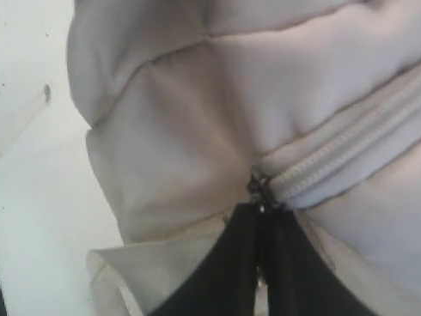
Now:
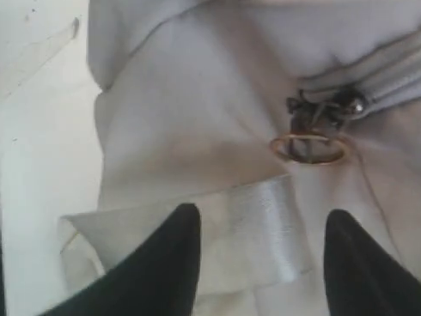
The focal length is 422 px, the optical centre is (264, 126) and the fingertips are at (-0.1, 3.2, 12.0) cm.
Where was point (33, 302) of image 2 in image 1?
out of view
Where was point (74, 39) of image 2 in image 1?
[48, 104]
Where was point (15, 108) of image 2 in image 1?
[1, 177]
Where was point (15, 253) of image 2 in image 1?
[26, 312]
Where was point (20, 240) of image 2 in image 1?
[31, 298]
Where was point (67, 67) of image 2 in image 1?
[46, 131]
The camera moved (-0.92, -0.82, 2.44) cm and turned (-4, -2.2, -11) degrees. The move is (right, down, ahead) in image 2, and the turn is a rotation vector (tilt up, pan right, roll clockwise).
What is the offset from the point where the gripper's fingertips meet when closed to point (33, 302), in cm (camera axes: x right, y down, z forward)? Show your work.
Match in image 1: out of view, so can't triangulate
Depth by eye ≈ 27.7 cm
Right of the camera ≈ -14.9 cm
Down from the camera ≈ 11.5 cm
From the fingertips = (right, down, depth) − fingertips = (-14.9, 11.5, 27.7) − (-0.1, 3.2, 12.0) = (-14.8, 8.3, 15.7) cm
Between the fingers? no
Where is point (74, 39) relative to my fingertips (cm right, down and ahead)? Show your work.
Match in image 1: (48, 104)
Lens distortion: small
Corrected for the turn = (48, 104) rotated by (4, 2.2, 11) degrees = (77, 36)
Parallax in x = 77 − 74 = 3 px, too small to triangulate
Depth by eye ≈ 32.2 cm
Right of the camera ≈ -14.3 cm
Down from the camera ≈ -6.6 cm
From the fingertips = (right, down, depth) − fingertips = (-14.3, -6.6, 32.2) − (-0.1, 3.2, 12.0) = (-14.2, -9.8, 20.2) cm
Between the fingers? no
